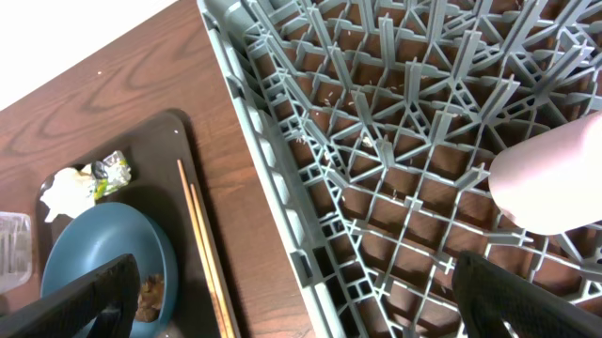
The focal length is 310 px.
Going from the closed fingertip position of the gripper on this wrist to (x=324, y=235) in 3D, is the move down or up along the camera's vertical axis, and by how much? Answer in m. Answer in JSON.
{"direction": "down", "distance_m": 0.039}

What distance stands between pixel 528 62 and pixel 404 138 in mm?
137

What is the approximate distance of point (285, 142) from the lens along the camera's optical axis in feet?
1.199

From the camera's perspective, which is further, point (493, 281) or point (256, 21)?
point (256, 21)

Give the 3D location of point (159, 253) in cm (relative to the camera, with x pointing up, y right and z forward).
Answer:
(-11.4, -18.4, 40.3)

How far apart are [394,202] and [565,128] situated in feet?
0.506

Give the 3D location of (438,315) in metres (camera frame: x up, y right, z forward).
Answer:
(-0.141, 0.133, 0.287)

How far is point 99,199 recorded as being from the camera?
17.87 inches

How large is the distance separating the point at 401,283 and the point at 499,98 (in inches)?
7.45

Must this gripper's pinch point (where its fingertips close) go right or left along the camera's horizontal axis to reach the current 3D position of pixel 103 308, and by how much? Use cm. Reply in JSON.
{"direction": "left", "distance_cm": 4.9}

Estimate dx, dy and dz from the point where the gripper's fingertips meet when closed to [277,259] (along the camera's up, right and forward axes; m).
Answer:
(-0.073, -0.025, 0.263)

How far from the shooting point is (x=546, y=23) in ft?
0.971

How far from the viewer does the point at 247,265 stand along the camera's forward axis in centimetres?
36.8

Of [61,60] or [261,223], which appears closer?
[261,223]

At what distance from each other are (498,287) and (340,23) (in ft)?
1.184

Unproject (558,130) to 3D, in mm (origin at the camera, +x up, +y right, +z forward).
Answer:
(25, 173, 201)

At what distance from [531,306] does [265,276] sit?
321mm

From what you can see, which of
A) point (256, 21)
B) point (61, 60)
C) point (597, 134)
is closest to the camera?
point (597, 134)

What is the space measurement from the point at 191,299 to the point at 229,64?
0.286m

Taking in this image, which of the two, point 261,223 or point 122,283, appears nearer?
point 122,283

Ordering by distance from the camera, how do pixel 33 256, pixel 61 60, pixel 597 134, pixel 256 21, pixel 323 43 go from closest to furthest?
pixel 597 134, pixel 323 43, pixel 256 21, pixel 33 256, pixel 61 60

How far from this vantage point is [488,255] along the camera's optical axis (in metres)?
0.281

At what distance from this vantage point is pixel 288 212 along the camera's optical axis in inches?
10.71

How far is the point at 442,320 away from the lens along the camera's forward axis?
0.935 feet

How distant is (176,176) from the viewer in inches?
16.70

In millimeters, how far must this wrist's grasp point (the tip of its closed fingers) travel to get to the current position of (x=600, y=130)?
198

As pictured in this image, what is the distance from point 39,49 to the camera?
0.507 metres
